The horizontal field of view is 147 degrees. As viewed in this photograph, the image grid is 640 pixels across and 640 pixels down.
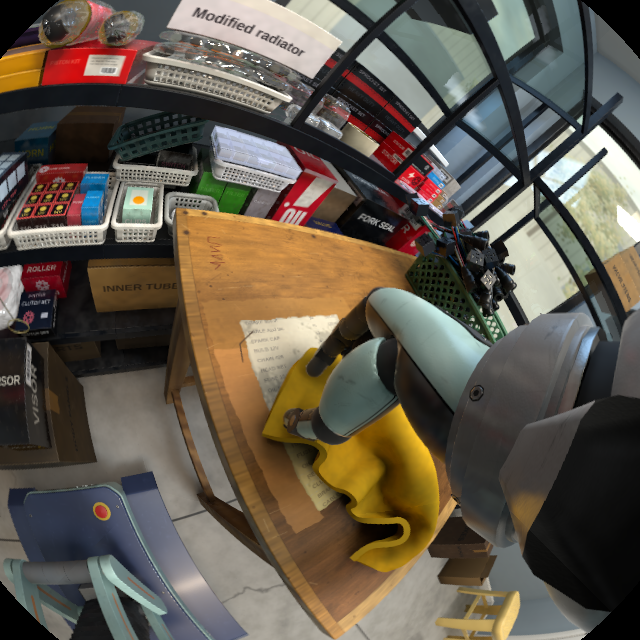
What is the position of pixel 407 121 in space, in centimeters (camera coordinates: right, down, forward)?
(20.6, -46.8, 43.0)

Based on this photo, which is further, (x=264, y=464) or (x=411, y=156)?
(x=411, y=156)

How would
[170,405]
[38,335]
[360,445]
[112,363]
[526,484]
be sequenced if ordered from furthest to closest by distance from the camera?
[170,405]
[112,363]
[38,335]
[360,445]
[526,484]

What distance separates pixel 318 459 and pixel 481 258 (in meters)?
0.350

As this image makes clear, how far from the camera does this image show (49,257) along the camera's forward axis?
0.197 m

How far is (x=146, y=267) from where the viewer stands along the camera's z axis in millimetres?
403

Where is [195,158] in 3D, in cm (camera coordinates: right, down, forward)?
(-22.3, -28.9, 34.1)

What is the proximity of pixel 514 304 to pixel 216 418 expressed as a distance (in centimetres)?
83.3

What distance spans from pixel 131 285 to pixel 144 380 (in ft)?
1.435

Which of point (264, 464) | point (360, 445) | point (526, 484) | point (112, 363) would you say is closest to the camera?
point (526, 484)

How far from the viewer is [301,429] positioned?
0.418ft

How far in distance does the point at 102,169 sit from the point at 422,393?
0.596 metres

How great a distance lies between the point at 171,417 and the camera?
0.688 meters

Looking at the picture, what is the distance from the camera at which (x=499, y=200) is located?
59.8 cm

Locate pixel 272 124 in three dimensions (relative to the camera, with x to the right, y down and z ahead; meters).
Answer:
(-0.055, -0.227, 0.223)

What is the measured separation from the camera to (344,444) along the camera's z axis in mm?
199

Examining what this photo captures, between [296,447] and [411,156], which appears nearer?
[296,447]

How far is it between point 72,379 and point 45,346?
211mm

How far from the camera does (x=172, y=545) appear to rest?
379 mm

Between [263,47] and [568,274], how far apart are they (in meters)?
3.147

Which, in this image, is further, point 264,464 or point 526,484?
point 264,464

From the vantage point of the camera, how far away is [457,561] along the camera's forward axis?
84.6 centimetres

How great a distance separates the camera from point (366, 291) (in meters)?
0.356
